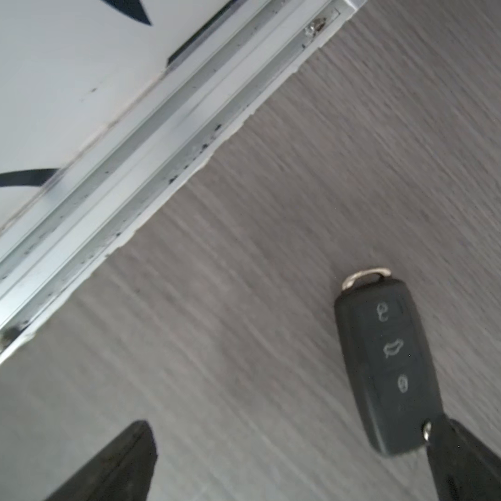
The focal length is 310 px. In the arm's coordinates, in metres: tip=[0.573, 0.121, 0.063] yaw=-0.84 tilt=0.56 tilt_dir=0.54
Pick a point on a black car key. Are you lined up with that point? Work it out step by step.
Black car key: at (388, 367)
Where the gripper would land: (276, 394)
Offset right in the picture: about 0.042 m
Offset up in the picture: about 0.014 m
Picture right, in the arm's axes = (cos(yaw), sin(yaw)) = (cos(-0.84), sin(-0.84)) = (0.667, -0.745)
Picture up, in the arm's axes = (-sin(yaw), cos(yaw)) = (0.745, 0.667)
Move = offset right * picture right + offset up * picture up = 0.042 * (0.667, -0.745) + 0.014 * (0.745, 0.667) = (0.038, -0.022) m
Goal = tip + move = (0.573, 0.121) + (0.038, -0.022) = (0.611, 0.099) m
Length of the move = sqrt(0.038^2 + (-0.022)^2) = 0.044 m
Lined up (within 0.02 m)? 0.044 >= 0.02, so no
